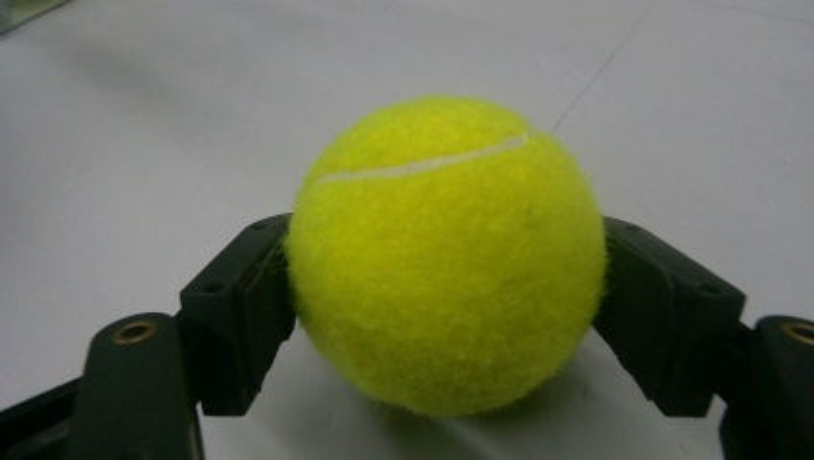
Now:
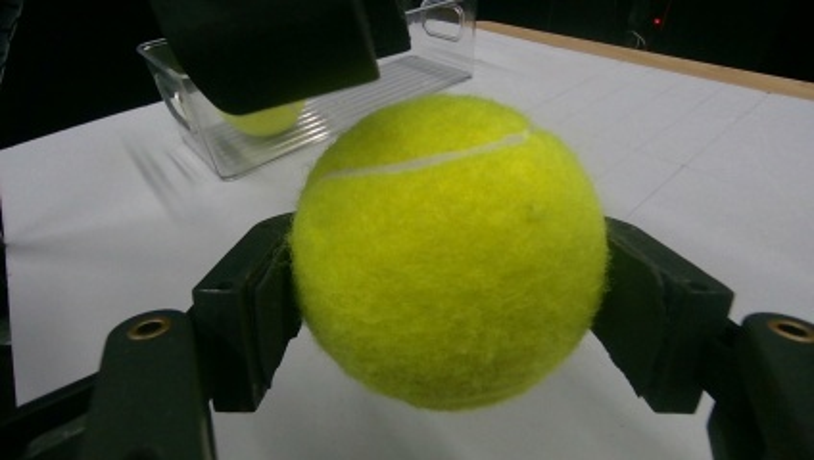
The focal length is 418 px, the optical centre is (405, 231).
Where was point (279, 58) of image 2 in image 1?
on the gripper
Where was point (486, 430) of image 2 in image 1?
[204, 195]
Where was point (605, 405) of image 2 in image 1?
[313, 157]
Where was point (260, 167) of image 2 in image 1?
[22, 25]
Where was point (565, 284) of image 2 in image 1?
on the gripper
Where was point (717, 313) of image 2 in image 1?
on the gripper
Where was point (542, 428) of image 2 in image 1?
[252, 184]
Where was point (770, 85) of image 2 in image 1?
out of view
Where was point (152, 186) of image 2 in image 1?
out of view
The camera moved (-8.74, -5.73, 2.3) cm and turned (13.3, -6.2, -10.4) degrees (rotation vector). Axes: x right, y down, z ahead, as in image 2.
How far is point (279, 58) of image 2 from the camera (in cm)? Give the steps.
Match in image 1: it moves with the camera, so can't triangulate
Depth ≈ 4.8 cm
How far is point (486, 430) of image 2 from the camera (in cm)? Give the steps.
Match in image 1: (204, 195)
Lens distortion: small
Corrected for the turn = (204, 195) rotated by (-13.3, 6.2, 10.4) degrees = (258, 261)
Shift in x = 258 - 486 = -228 px
Pixels from centre = 258 - 405 = -147 px
Depth = (focal length * move right - pixels from centre * move ahead) / shift = (418 * (-8.74) - (-147) * 2.3) / (-228) = (-3653.32 - (-338.1)) / (-228) = -3315.22 / (-228) = 14.5 cm
